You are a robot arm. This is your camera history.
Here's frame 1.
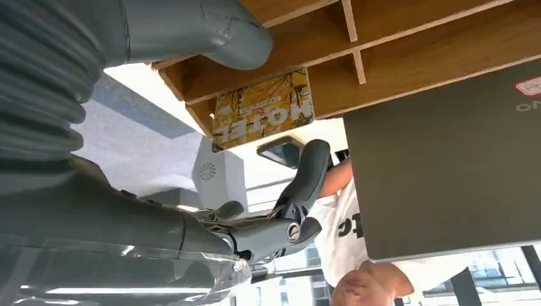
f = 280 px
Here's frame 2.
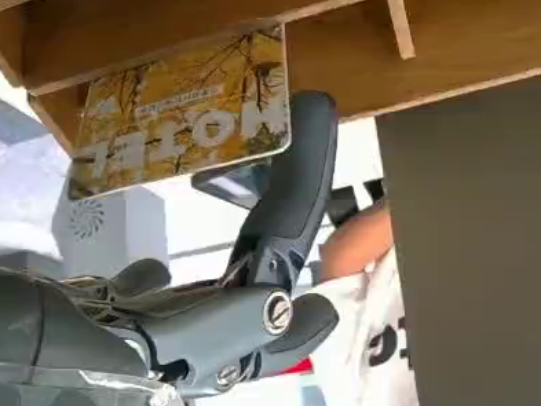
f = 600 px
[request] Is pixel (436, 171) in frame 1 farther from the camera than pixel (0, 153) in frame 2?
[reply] No
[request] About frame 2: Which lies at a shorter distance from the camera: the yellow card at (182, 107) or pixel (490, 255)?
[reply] The yellow card at (182, 107)
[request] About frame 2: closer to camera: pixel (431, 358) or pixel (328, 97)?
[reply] Pixel (328, 97)
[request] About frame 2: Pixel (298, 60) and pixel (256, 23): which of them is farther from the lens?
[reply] Pixel (298, 60)
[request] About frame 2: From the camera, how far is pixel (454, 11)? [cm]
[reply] 15.8 cm
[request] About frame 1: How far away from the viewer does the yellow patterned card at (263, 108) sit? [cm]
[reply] 14.1 cm
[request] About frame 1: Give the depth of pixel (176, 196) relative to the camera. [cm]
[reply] 329.3 cm
